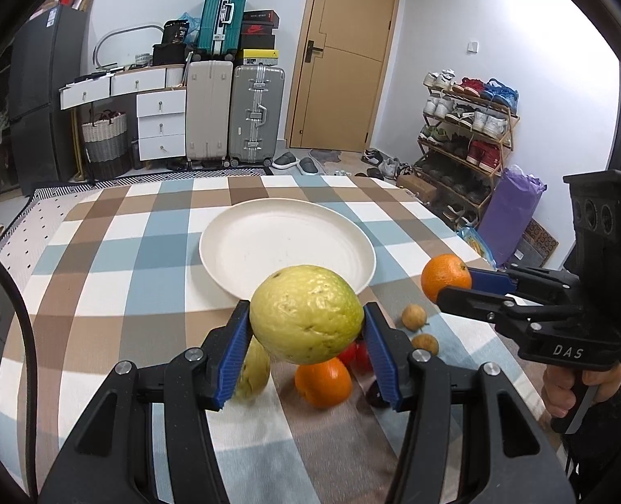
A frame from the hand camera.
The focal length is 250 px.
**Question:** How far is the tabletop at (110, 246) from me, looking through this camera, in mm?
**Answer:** About 247 millimeters from the camera.

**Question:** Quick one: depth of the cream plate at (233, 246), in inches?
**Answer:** Close to 11.3 inches.

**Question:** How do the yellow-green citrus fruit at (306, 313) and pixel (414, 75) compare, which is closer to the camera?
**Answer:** The yellow-green citrus fruit at (306, 313), it seems.

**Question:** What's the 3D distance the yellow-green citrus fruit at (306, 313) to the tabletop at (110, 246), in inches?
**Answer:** About 11.8 inches, straight-line.

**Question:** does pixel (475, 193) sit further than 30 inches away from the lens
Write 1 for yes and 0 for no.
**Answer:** 1

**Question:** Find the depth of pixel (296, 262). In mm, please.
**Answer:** 285 millimeters, roughly.

